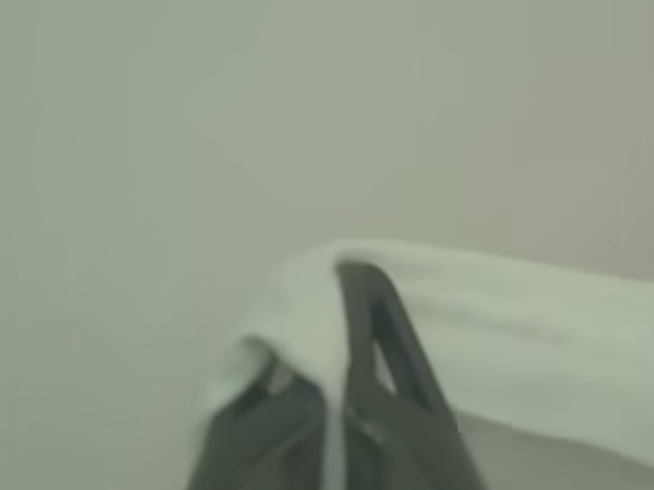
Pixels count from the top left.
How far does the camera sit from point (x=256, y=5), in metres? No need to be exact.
0.23 m
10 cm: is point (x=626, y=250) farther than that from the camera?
yes
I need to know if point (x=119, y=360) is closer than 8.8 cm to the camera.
no
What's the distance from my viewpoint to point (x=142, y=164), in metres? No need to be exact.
0.21 m
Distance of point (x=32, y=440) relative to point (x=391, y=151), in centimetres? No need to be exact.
13 cm
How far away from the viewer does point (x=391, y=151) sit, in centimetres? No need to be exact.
24 cm
